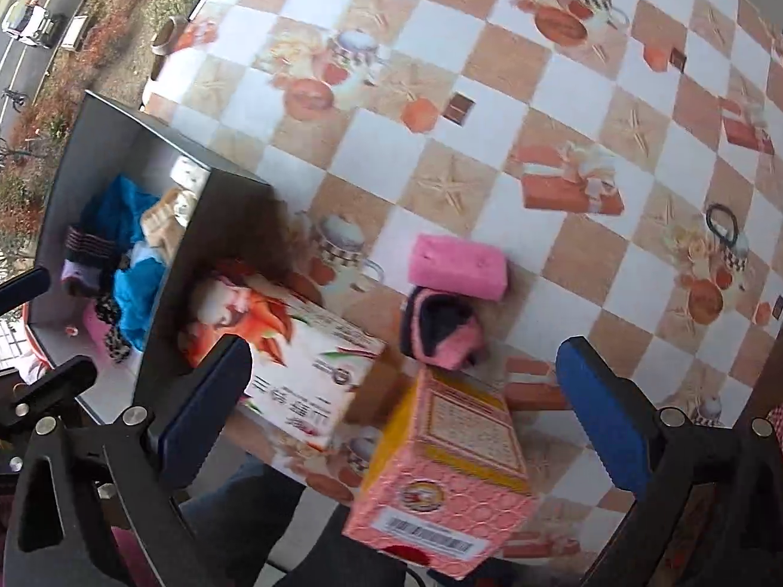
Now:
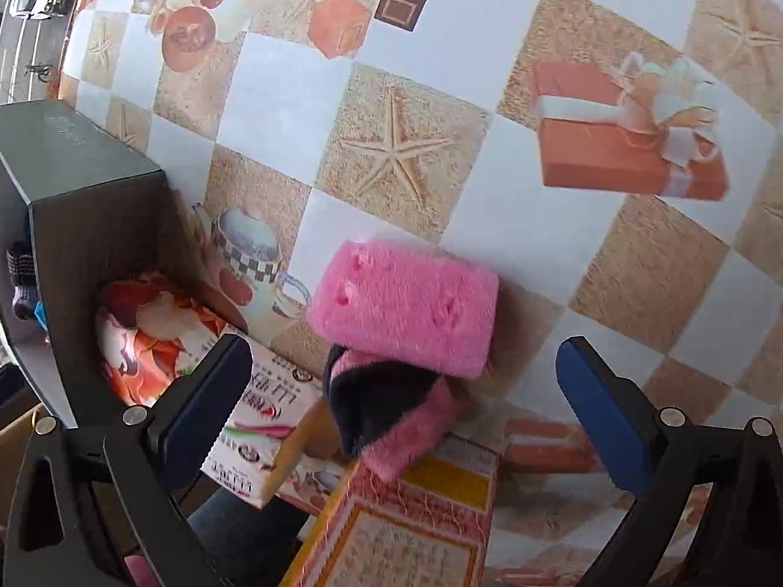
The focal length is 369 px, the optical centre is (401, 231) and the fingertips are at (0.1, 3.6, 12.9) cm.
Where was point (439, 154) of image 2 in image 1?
[472, 190]
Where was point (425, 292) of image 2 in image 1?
[470, 255]
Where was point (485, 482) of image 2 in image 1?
[500, 401]
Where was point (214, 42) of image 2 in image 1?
[333, 107]
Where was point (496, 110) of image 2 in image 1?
[501, 169]
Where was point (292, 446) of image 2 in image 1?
[369, 378]
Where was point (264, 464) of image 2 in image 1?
[352, 385]
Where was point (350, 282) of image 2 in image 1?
[429, 249]
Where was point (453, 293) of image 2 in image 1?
[485, 256]
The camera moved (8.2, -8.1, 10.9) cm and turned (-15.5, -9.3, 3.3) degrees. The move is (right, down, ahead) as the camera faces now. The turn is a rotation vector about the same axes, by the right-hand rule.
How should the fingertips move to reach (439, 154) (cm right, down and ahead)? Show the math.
Match in image 1: (472, 190)
Lens distortion: small
Without the rotation = (472, 190) rotated by (15.5, 9.3, -3.3) degrees = (539, 72)
Parallax in x = 539 - 439 = 100 px
Pixels from centre = 539 - 401 = 138 px
Depth = (focal length * move right - pixels from centre * move ahead) / parallax = (369 * 8.2 - 138 * 10.9) / 100 = (3025.8 - 1504.2) / 100 = 1521.6 / 100 = 15.2 cm
Right of the camera = (x - centre x) * depth / focal length = (439 - 401) * 15.2 / 369 = 1.6 cm
Down from the camera = (y - centre y) * depth / focal length = (154 - 231) * 15.2 / 369 = -3.2 cm
From the fingertips = (right, down, depth) - fingertips = (1.6, -3.2, 15.2) - (0.1, 3.6, 12.9) = (1.5, -6.8, 2.3) cm
Between the fingers? no
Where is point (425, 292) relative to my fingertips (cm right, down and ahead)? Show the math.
Match in image 1: (470, 255)
Lens distortion: small
Without the rotation = (470, 255) rotated by (15.5, 9.3, -3.3) degrees = (535, 146)
Parallax in y = 146 - 292 = -146 px
Pixels from centre = 146 - 231 = -85 px
Depth = (focal length * move down - pixels from centre * move ahead) / parallax = (369 * (-8.1) - (-85) * 10.9) / (-146) = (-2988.9 - (-926.5)) / (-146) = -2062.4 / (-146) = 14.1 cm
Right of the camera = (x - centre x) * depth / focal length = (425 - 401) * 14.1 / 369 = 0.9 cm
Down from the camera = (y - centre y) * depth / focal length = (292 - 231) * 14.1 / 369 = 2.3 cm
From the fingertips = (right, down, depth) - fingertips = (0.9, 2.3, 14.1) - (0.1, 3.6, 12.9) = (0.8, -1.3, 1.2) cm
Between the fingers? maybe
